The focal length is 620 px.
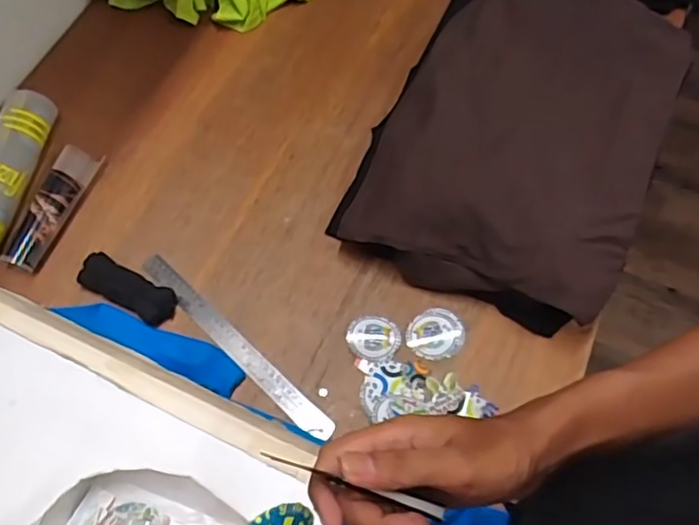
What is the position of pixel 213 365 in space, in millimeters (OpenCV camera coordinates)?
(-163, 124, 736)

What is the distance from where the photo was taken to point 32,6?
91.1 centimetres

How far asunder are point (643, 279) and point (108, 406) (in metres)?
1.516

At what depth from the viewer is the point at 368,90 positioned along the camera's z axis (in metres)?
0.902

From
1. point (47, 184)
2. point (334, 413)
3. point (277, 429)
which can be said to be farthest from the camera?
point (47, 184)

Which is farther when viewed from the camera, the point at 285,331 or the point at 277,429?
the point at 285,331

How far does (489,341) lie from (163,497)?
424 millimetres

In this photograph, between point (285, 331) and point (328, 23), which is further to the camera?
point (328, 23)

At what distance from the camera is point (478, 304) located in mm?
785

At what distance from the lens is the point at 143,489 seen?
0.521 meters

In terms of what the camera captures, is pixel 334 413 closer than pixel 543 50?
Yes

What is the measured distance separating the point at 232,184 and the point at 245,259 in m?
0.119

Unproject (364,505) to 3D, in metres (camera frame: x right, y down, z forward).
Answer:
(0.009, 0.139, 0.355)

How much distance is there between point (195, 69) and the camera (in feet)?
3.129

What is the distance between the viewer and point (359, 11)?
98.4 cm

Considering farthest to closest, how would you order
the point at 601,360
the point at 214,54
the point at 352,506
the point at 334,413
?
the point at 601,360 > the point at 214,54 > the point at 334,413 > the point at 352,506

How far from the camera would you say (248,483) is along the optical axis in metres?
0.539

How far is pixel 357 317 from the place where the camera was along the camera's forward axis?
77.5cm

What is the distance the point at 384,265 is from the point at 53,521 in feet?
1.546

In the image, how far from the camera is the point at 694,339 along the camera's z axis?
1.348 ft

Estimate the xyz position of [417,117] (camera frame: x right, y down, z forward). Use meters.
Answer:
(0.091, -0.193, 0.825)

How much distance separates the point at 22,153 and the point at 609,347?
1334 mm

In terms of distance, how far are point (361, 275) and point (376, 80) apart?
30.8 centimetres
